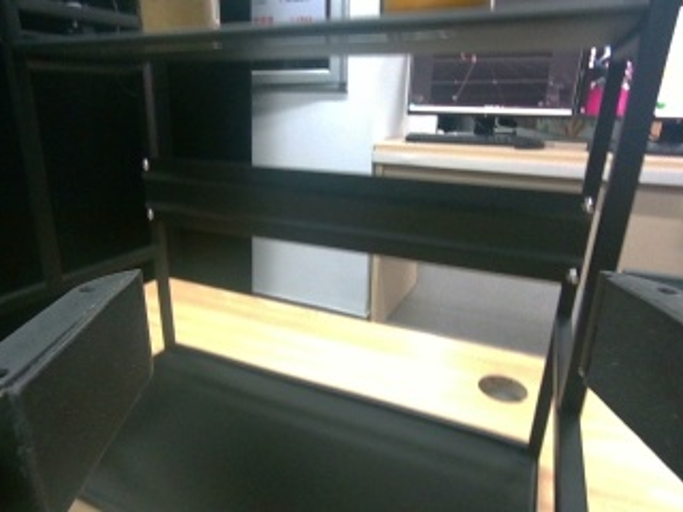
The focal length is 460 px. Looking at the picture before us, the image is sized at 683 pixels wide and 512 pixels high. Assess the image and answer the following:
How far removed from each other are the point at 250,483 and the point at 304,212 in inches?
8.47

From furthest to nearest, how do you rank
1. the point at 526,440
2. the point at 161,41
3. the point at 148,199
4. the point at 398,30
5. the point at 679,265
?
the point at 679,265
the point at 148,199
the point at 526,440
the point at 161,41
the point at 398,30

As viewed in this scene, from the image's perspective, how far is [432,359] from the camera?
1.785ft

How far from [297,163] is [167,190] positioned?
137.0cm

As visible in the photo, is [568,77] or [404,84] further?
[404,84]

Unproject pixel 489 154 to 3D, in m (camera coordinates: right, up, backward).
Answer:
(0.483, 0.332, -1.535)

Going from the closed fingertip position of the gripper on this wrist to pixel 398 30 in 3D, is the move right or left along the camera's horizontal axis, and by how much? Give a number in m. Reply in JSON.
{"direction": "right", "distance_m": 0.024}

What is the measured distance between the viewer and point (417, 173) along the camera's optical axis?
162.4 centimetres

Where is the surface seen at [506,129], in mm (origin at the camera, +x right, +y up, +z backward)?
(643, 496, -1833)

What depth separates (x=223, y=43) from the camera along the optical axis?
0.964 ft

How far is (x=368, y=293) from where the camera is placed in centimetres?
180.7

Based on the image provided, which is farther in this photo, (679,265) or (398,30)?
(679,265)

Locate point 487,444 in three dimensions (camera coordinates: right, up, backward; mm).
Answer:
(123, -159, -393)

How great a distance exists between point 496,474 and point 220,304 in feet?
1.44

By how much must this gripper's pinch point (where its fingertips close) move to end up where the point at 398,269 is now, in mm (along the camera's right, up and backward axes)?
(224, -48, -1793)

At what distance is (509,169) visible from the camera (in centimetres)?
146.5

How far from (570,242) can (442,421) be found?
191mm

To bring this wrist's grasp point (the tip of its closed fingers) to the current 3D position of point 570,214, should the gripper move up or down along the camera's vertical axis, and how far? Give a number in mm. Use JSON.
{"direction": "up", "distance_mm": 36}

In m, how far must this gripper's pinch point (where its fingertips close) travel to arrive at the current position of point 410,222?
0.25

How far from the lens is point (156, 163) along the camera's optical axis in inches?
17.46

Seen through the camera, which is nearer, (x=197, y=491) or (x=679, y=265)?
(x=197, y=491)

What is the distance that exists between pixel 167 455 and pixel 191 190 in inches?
9.19

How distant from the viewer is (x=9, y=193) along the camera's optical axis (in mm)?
1243

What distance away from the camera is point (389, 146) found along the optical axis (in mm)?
1662

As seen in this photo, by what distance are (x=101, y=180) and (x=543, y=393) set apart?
1504mm

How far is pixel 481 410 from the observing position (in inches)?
17.91

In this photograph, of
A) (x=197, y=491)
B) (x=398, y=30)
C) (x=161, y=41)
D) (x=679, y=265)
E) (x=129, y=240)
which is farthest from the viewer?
(x=129, y=240)
